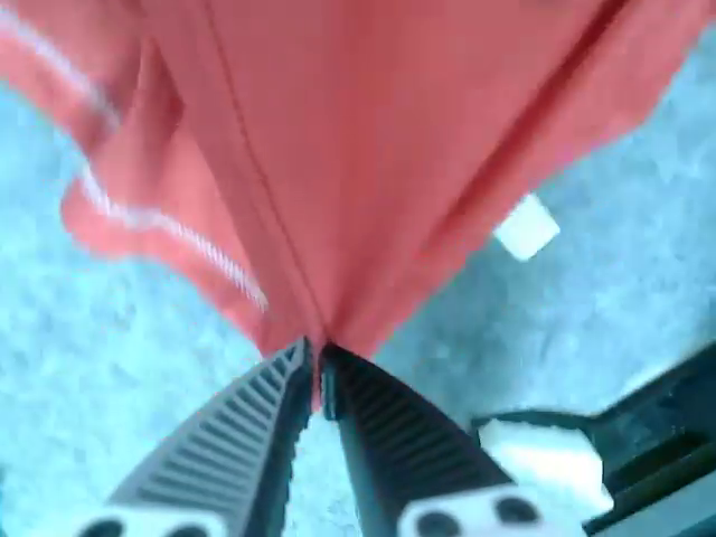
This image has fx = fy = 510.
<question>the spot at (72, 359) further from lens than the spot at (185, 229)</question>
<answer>Yep</answer>
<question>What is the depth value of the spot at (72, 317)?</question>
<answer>Around 7.3 in</answer>
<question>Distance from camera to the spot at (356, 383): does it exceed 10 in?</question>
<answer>Nope</answer>
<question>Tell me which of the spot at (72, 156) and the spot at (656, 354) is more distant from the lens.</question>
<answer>The spot at (656, 354)</answer>
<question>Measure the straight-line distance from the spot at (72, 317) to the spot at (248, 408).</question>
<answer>Around 4.6 in</answer>
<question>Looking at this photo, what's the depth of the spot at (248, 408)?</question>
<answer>Around 4.0 in</answer>
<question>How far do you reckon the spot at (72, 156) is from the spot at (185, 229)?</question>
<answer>Around 1.5 in</answer>
